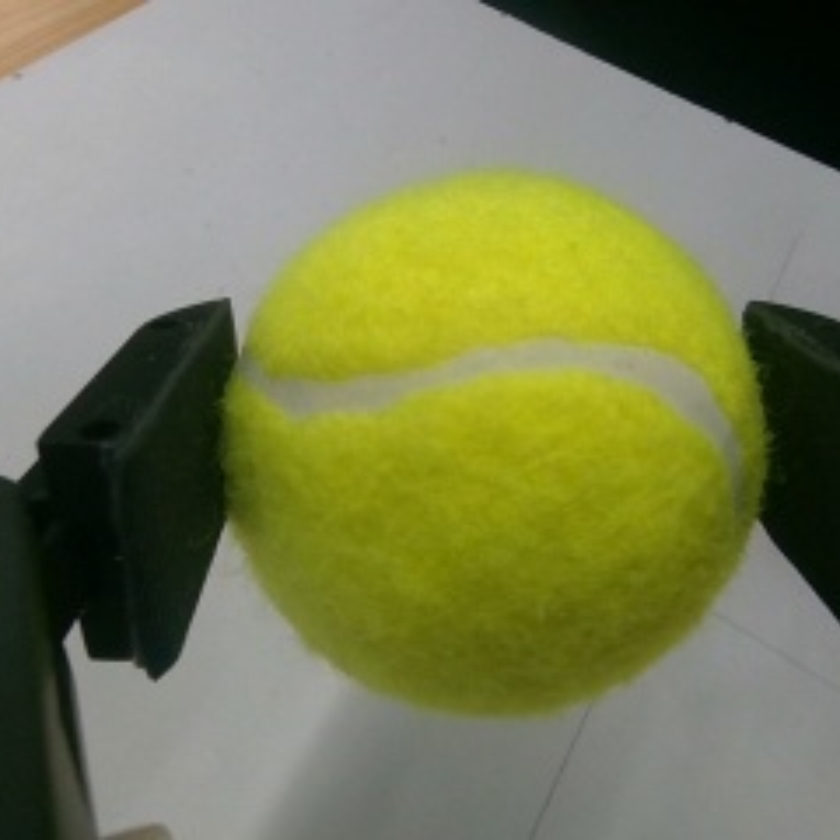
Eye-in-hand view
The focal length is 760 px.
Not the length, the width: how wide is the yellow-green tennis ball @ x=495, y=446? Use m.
roughly 0.065 m
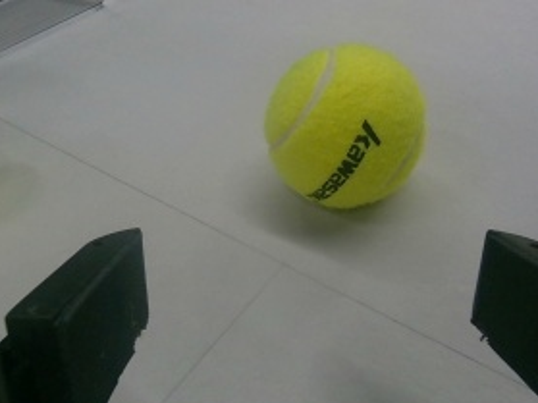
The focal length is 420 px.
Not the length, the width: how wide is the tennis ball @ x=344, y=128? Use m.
roughly 0.063 m
